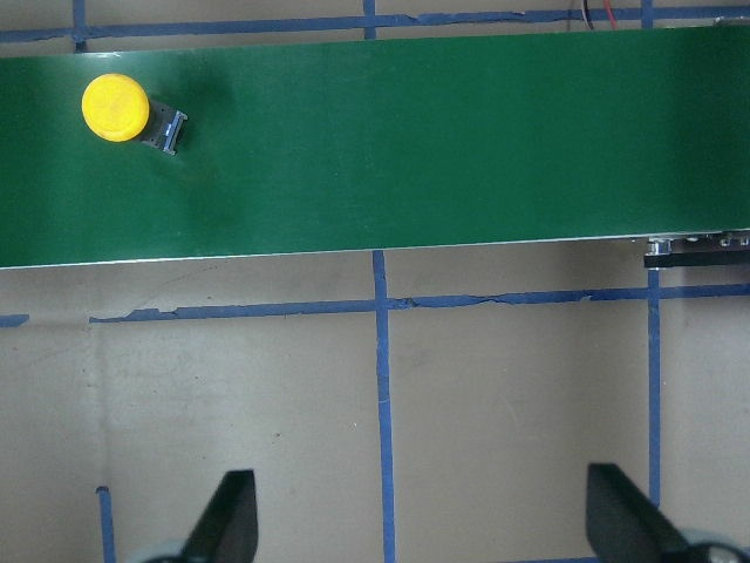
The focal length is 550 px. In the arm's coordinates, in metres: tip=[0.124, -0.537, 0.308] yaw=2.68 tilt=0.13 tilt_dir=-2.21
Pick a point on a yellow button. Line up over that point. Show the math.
Yellow button: pixel (113, 102)
Where the gripper would land: (385, 352)
Gap right in the picture ≈ -0.173 m
Gap up in the picture ≈ 0.179 m
Picture right, in the arm's axes = (cos(yaw), sin(yaw)) = (cos(2.68), sin(2.68)) = (-0.895, 0.445)
Picture up, in the arm's axes = (-sin(yaw), cos(yaw)) = (-0.445, -0.895)
Move = gap right · picture right + gap up · picture up = -0.173 · (-0.895, 0.445) + 0.179 · (-0.445, -0.895) = (0.075, -0.237) m
Target = tip + move = (0.124, -0.537) + (0.075, -0.237) = (0.199, -0.774) m
Distance to move = √(0.075² + (-0.237)²) = 0.249 m
Already lined up (within 0.02 m)? 0.249 ≥ 0.02, so no
